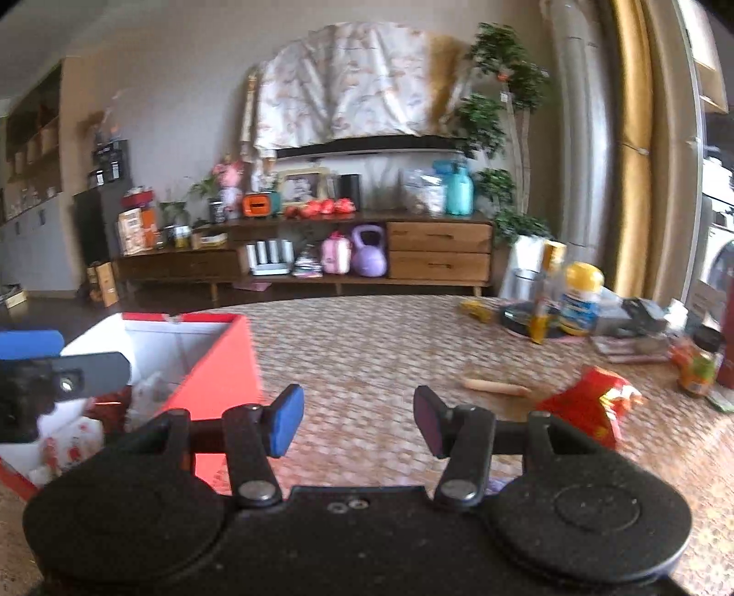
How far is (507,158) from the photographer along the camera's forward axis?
1.516m

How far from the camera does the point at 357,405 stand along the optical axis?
375 millimetres

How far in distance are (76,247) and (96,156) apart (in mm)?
802

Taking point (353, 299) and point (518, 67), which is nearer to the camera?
point (353, 299)

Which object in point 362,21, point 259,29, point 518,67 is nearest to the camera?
point 518,67

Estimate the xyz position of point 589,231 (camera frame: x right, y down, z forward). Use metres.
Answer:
(1.076, -0.378, 1.323)

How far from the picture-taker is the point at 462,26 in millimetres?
1297

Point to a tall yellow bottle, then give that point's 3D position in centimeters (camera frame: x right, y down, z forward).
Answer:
(544, 294), at (27.0, -2.6, 45.4)

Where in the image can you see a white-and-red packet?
[69, 440]

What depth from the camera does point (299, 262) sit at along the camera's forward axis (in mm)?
1816

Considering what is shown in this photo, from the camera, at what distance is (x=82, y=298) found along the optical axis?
2.237 meters

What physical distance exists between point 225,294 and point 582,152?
7.052ft

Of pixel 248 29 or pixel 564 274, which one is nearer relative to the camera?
pixel 564 274

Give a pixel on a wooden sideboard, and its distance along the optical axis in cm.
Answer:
(436,252), 160.6 cm

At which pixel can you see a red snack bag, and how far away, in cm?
(592, 404), 27.2 cm

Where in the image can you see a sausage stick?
(496,388)

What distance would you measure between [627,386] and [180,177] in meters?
2.552

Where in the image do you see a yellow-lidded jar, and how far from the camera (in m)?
(581, 294), 0.442 m

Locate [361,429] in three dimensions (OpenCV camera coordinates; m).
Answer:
(0.001, 0.122, 0.341)

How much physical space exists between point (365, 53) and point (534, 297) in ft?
5.394

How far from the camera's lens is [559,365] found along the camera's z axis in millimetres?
414

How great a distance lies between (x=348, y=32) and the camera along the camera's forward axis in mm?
1373

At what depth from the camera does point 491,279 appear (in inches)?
63.62
